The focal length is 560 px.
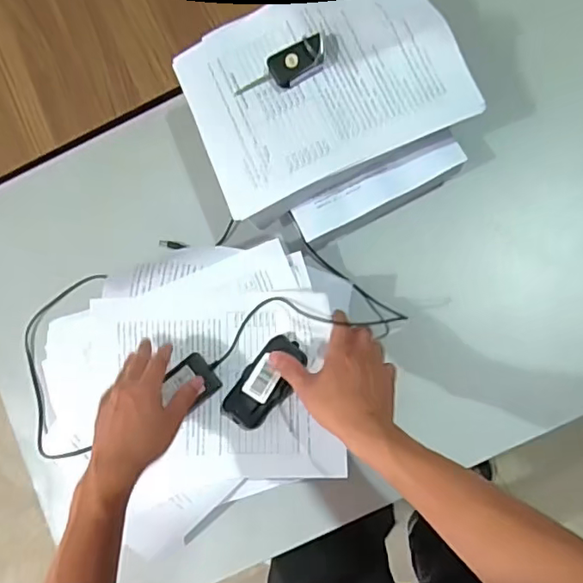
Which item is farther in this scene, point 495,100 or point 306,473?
point 495,100

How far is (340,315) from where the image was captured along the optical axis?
0.61 meters

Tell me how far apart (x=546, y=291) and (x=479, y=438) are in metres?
0.19

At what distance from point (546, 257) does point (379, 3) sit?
35.4cm

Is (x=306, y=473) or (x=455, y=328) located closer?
(x=306, y=473)

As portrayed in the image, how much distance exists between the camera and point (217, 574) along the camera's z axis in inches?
26.69

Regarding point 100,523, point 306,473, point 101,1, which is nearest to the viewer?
point 100,523

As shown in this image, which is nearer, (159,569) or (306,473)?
(306,473)

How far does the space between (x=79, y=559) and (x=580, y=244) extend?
63.1 cm

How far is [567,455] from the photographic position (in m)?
1.22

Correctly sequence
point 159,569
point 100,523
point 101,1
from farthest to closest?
1. point 101,1
2. point 159,569
3. point 100,523

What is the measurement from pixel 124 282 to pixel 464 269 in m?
0.41

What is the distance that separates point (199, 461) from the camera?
62.3 cm

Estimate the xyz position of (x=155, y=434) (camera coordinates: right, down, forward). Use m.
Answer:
(-0.126, 0.133, 0.516)

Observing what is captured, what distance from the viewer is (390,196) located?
2.138 ft

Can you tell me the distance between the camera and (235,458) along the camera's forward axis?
2.028 feet

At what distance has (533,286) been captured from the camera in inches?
26.41

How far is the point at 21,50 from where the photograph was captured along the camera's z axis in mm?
789

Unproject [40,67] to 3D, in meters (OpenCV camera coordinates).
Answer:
(-0.351, -0.313, 0.785)

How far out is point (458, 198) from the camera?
2.291 ft

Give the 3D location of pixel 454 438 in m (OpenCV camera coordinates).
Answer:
(0.196, 0.176, 0.664)

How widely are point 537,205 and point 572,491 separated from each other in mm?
814

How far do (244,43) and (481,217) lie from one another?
0.35 meters
